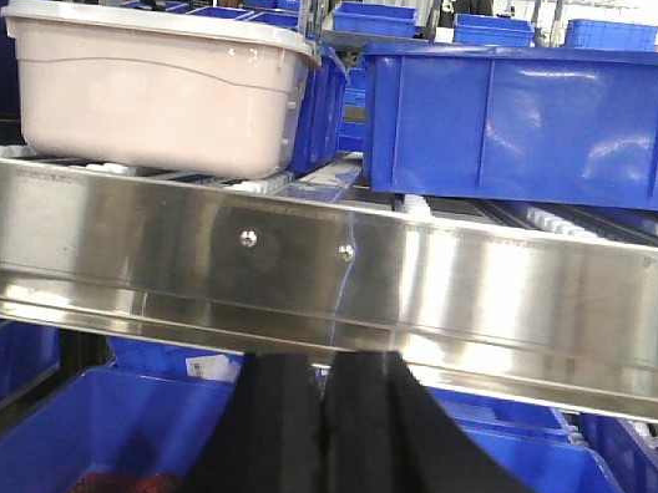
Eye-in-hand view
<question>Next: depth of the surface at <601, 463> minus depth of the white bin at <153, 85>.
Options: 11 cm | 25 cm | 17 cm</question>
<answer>25 cm</answer>
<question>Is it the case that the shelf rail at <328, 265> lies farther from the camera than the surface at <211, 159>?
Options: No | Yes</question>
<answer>No</answer>
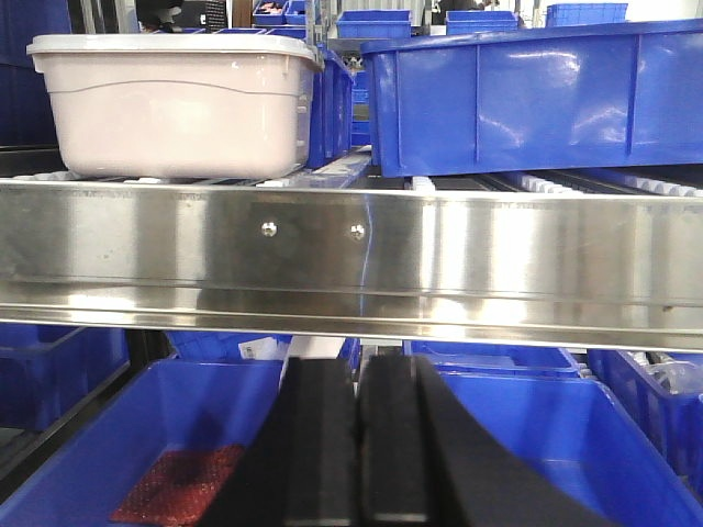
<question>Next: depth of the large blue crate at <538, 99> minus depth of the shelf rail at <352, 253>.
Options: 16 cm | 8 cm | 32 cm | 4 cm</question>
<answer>32 cm</answer>
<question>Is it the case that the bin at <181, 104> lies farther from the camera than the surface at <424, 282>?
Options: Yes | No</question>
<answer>Yes</answer>
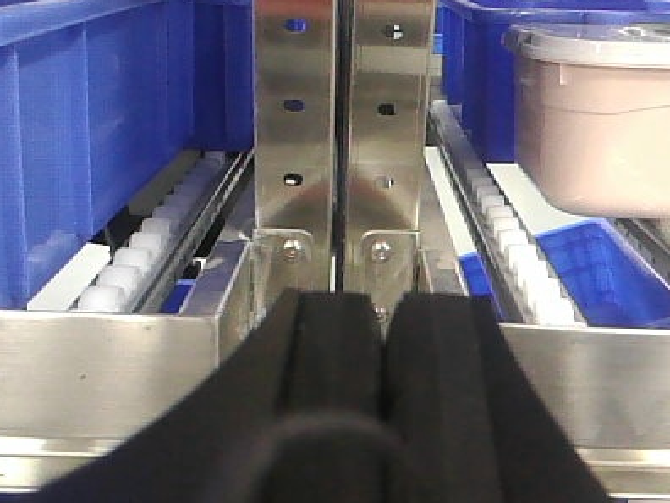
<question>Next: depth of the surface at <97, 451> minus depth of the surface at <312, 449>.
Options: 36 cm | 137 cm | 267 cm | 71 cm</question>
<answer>36 cm</answer>
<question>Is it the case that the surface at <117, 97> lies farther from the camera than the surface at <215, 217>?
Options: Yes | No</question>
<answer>No</answer>
